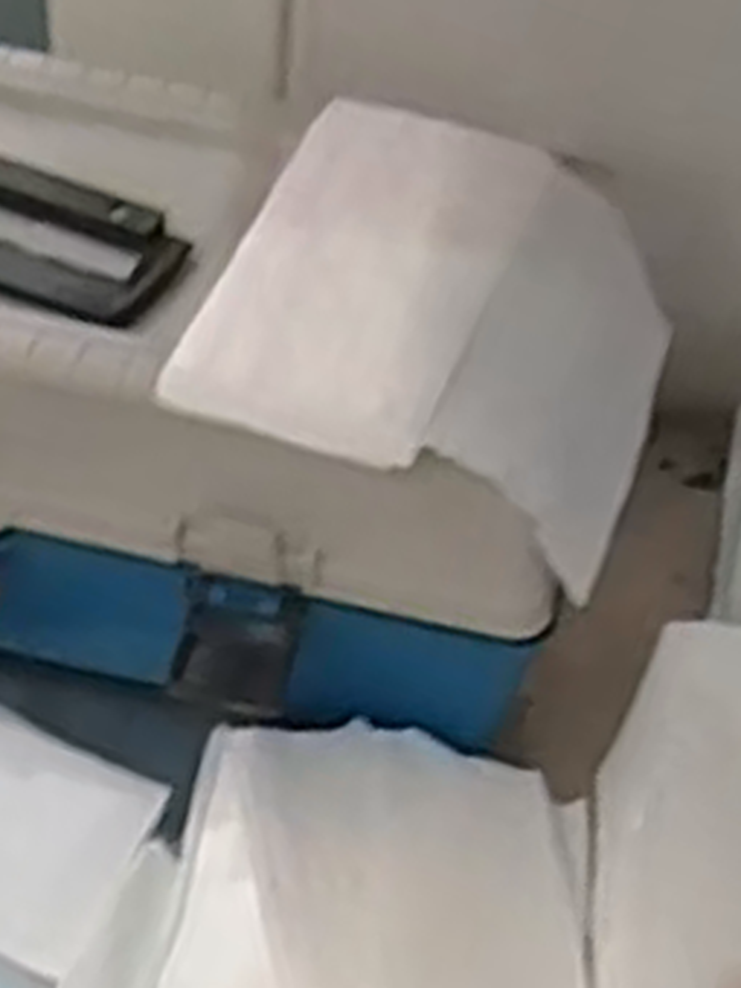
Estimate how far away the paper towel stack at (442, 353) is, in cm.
58.5
